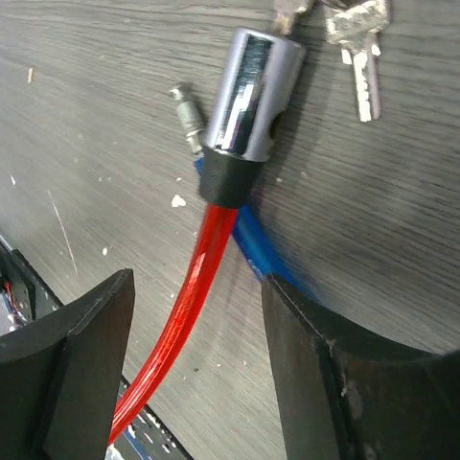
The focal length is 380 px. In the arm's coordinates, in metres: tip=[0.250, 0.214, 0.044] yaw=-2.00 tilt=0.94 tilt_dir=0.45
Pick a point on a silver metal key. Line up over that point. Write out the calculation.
Silver metal key: at (354, 28)
Spot straight below the gripper: (220, 269)
Error right in the picture ≈ 0.039 m
Error up in the picture ≈ 0.088 m
Picture right, in the arm's axes = (cos(yaw), sin(yaw)) = (cos(-2.00), sin(-2.00)) = (-0.416, -0.909)
Picture up, in the arm's axes = (-sin(yaw), cos(yaw)) = (0.909, -0.416)
Move = error right × picture right + error up × picture up = 0.039 × (-0.416, -0.909) + 0.088 × (0.909, -0.416) = (0.064, -0.072) m
Target = tip + move = (0.250, 0.214) + (0.064, -0.072) = (0.314, 0.142) m
Length of the move = √(0.064² + (-0.072)²) = 0.096 m
Already lined up (within 0.02 m)? 0.096 ≥ 0.02, so no
